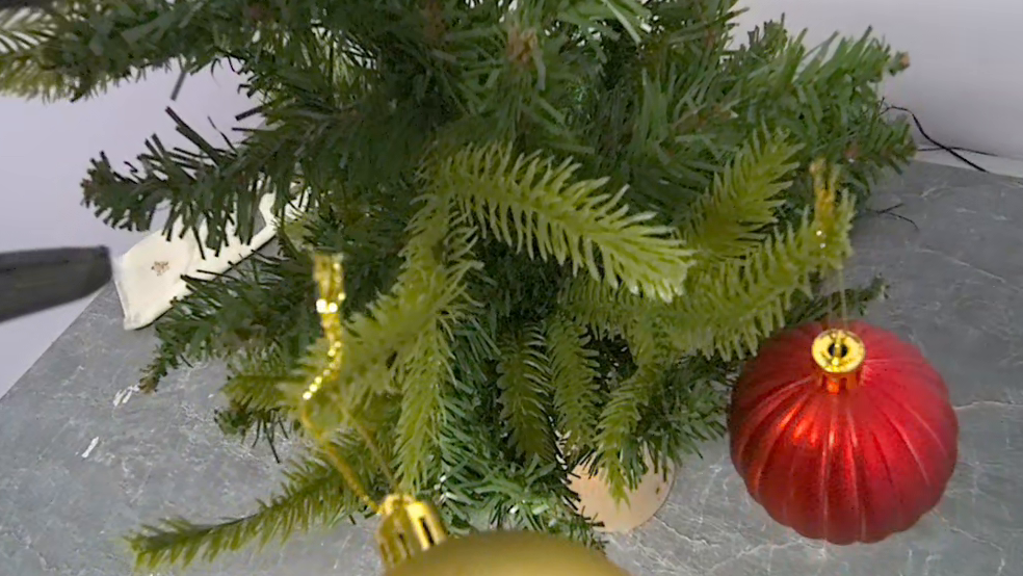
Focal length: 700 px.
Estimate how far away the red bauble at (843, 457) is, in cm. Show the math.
True size ~ 5.3 cm
Opposite edges: (843, 324), (843, 543)
Size in the image = 543 - 324 = 219 px
Depth = focal length * true size / size in the image = 700 * 5.3 / 219 = 16.9 cm
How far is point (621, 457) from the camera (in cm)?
22.0
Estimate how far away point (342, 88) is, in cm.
22.3
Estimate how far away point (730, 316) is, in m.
0.184
